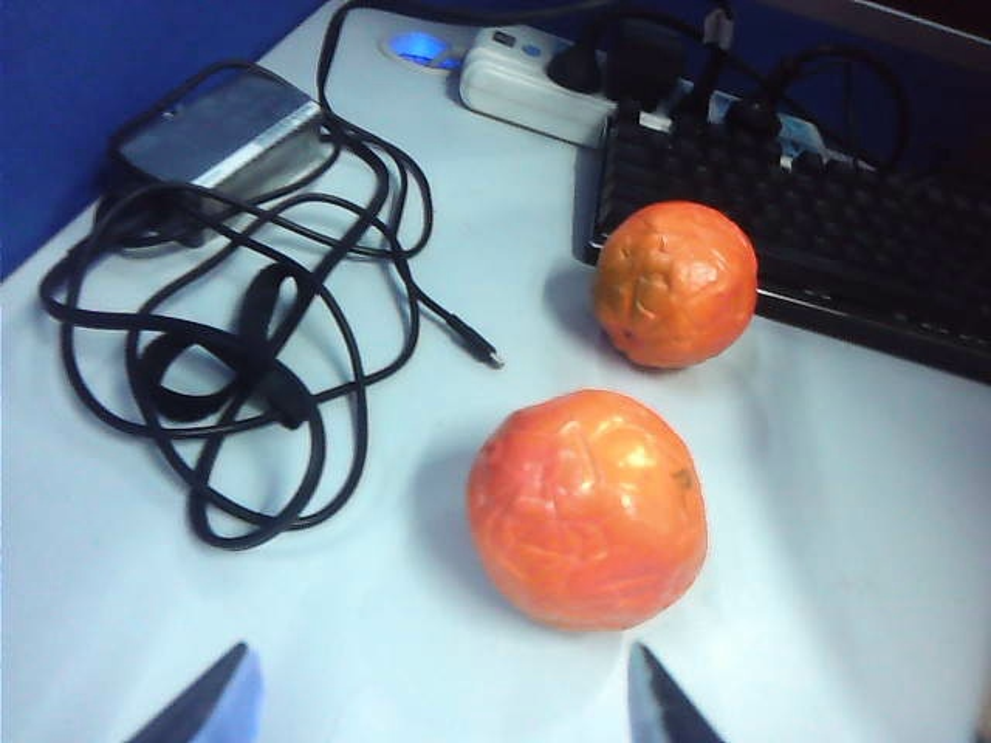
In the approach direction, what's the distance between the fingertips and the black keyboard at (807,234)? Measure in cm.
Something like 32.8 cm.
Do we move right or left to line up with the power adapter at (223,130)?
For the power adapter at (223,130), it's left.
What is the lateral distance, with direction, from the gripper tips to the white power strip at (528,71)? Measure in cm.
About 1.8 cm right, I think.
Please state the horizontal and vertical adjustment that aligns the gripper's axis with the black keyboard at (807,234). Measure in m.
It's 0.177 m right and 0.047 m down in the gripper's frame.
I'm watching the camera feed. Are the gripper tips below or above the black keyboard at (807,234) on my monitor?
The gripper tips appear below the black keyboard at (807,234) in the image.
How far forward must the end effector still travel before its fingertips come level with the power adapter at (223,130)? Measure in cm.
That'd be 28.1 cm.
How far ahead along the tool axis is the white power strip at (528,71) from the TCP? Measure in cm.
About 44.3 cm, forward only.
